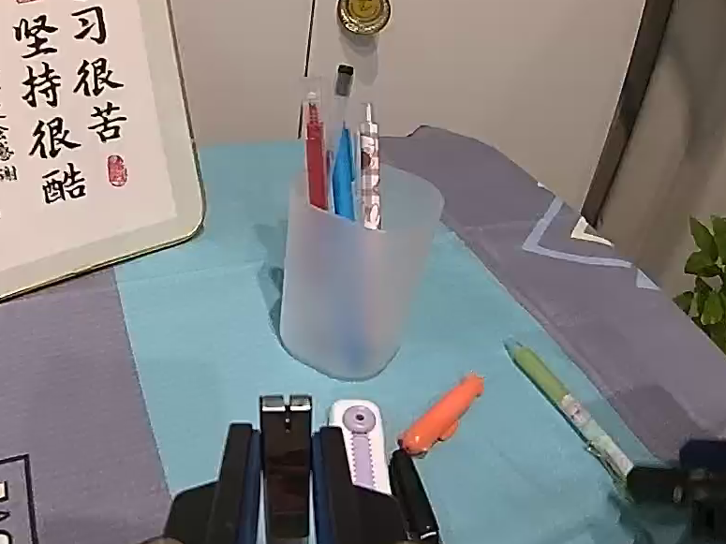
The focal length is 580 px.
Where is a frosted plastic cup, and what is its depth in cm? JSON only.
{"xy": [348, 276], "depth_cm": 26.6}
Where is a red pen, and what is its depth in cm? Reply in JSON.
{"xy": [313, 103], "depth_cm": 27.0}
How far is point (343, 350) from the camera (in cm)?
29.4
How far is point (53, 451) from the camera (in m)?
0.25
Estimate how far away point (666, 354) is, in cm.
34.4
